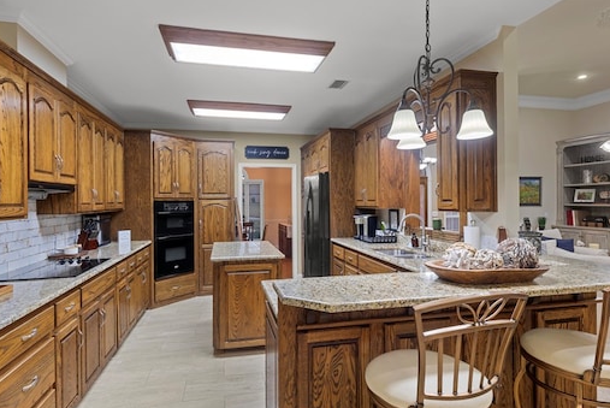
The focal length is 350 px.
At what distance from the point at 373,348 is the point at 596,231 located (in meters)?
5.38

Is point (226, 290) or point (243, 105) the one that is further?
point (243, 105)

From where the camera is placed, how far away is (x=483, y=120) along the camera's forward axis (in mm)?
1866

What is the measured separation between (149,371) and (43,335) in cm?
122

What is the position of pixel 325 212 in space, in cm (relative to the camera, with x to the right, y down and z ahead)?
(29, 12, 497)

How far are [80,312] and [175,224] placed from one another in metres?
2.73

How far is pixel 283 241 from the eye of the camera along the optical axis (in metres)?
8.52

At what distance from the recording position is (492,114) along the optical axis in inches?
107

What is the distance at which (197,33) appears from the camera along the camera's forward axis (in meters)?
2.66

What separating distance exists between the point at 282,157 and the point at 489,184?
13.6 ft

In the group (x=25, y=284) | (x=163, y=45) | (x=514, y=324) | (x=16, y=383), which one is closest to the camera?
(x=514, y=324)

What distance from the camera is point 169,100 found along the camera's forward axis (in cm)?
443

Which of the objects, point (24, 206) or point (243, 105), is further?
point (243, 105)

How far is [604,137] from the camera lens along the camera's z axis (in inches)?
200

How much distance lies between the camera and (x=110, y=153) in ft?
13.5

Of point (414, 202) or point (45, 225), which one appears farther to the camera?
point (414, 202)

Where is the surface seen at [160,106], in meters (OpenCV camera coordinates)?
(-1.95, -1.32, 4.70)

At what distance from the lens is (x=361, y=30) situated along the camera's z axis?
268cm

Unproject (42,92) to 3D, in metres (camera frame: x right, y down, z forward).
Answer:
(-1.92, -0.82, 2.54)

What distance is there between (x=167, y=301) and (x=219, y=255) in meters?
2.11

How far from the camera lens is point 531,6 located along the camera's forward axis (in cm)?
235

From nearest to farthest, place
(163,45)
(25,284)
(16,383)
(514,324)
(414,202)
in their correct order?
(514,324) → (16,383) → (25,284) → (163,45) → (414,202)

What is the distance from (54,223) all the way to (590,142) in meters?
7.14
